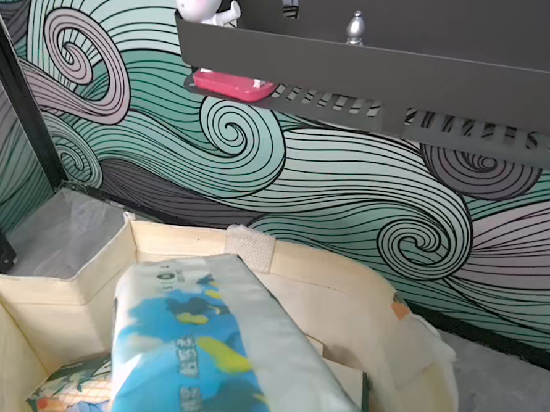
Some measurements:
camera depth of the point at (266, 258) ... 34 cm.
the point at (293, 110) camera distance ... 37 cm.
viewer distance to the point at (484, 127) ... 33 cm.
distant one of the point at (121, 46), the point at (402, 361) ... The point at (121, 46).
